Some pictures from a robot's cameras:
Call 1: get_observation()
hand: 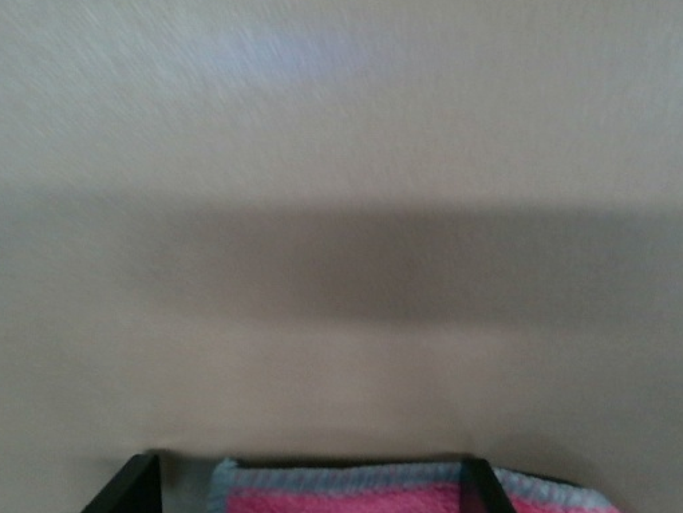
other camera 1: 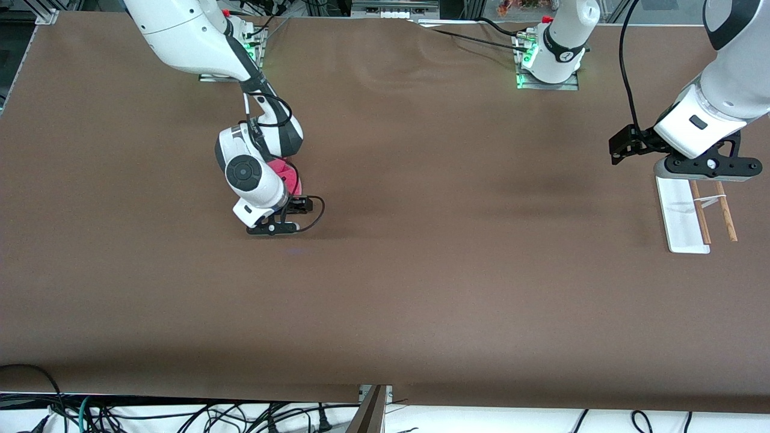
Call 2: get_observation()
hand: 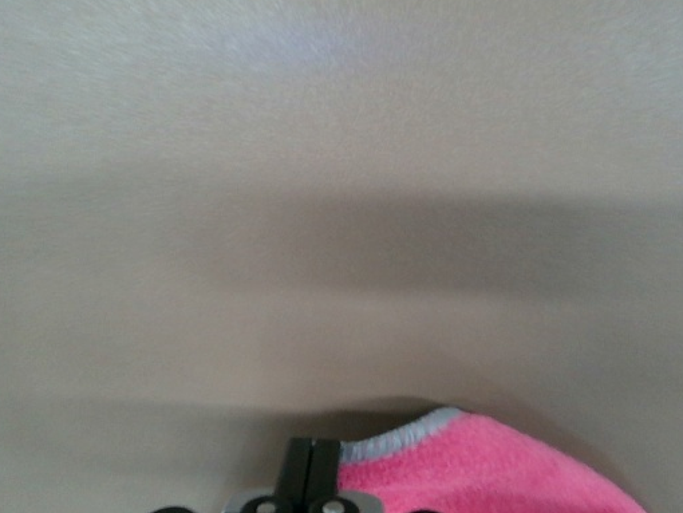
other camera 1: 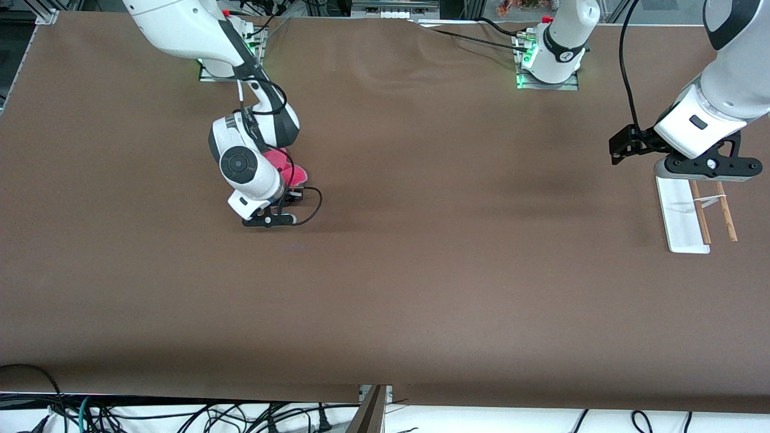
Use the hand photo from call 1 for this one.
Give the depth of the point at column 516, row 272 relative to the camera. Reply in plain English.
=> Close to 0.127 m.
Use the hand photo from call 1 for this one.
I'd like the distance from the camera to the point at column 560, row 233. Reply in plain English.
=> 0.125 m, roughly.
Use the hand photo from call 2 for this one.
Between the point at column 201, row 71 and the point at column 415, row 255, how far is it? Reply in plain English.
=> Somewhere around 0.081 m.
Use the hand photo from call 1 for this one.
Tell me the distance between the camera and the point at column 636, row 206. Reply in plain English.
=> 0.123 m or so.
